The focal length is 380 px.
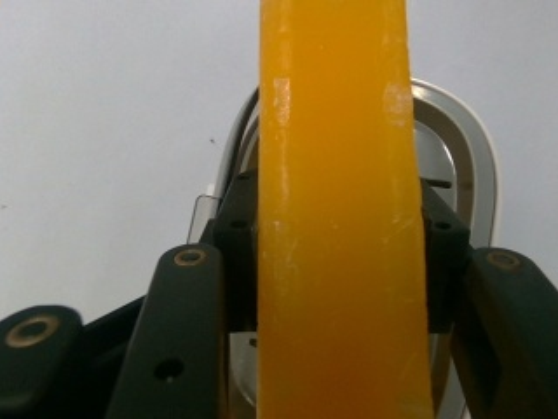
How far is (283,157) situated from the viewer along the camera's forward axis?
77mm

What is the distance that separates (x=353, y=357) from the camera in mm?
67

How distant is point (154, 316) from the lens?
61 mm

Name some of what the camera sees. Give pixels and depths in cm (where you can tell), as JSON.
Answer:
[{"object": "white oval dish", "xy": [476, 164]}, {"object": "orange block", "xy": [335, 217], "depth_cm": 7.3}]

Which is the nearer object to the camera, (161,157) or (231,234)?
(231,234)

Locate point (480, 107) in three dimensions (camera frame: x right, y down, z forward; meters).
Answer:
(0.090, -0.046, 0.164)

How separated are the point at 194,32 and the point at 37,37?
0.08 m

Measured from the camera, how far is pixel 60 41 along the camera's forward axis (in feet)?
0.63

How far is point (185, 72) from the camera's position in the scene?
0.18 metres

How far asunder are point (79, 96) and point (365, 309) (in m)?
0.18

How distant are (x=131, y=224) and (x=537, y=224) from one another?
0.583 ft

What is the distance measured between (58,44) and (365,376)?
0.685 feet

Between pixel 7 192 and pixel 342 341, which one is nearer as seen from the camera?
pixel 342 341

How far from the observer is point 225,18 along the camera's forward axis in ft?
0.60

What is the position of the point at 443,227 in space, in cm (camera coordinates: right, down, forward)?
(3.6, 0.4, 8.0)

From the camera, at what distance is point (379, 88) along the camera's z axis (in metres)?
0.08

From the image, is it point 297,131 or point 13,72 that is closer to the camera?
point 297,131

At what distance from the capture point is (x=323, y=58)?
8.2 centimetres
